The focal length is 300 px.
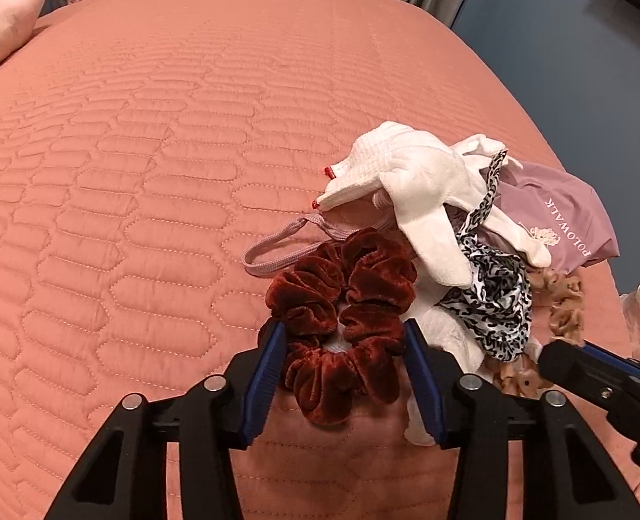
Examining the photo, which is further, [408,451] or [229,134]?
[229,134]

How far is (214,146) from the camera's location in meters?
0.194

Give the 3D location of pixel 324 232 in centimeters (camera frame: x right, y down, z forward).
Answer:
(0.3, -1.6, 17.3)

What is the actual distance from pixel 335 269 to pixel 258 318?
49 mm

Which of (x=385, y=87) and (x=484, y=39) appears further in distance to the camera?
(x=484, y=39)

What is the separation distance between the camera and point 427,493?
111 mm

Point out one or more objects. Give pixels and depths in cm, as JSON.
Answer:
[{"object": "quilted salmon-pink bedspread", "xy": [145, 176], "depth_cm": 17.2}, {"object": "dark red velvet scrunchie", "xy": [343, 316], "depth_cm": 11.0}]

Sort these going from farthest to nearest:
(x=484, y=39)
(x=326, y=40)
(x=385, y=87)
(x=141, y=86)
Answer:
(x=484, y=39)
(x=326, y=40)
(x=385, y=87)
(x=141, y=86)

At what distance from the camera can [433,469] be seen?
0.387ft

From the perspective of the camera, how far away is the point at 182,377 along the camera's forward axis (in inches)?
4.84

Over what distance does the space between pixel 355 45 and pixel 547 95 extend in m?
0.947

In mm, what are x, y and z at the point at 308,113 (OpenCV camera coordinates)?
(-11, -122, 228)

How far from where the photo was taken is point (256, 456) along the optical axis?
0.364 feet

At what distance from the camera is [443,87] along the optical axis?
0.320 meters

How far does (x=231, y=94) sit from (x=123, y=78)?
14.8cm

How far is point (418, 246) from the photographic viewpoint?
120 millimetres

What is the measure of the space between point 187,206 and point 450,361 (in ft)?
0.529

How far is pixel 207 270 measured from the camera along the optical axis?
0.496 feet
